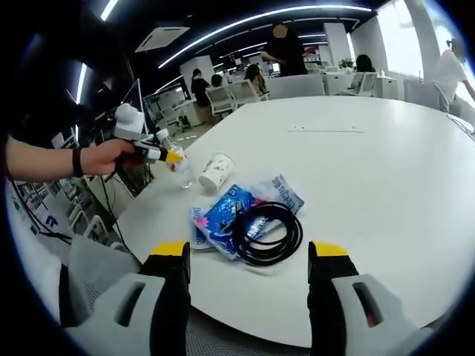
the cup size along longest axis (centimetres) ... 9.9
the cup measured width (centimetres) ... 5.6
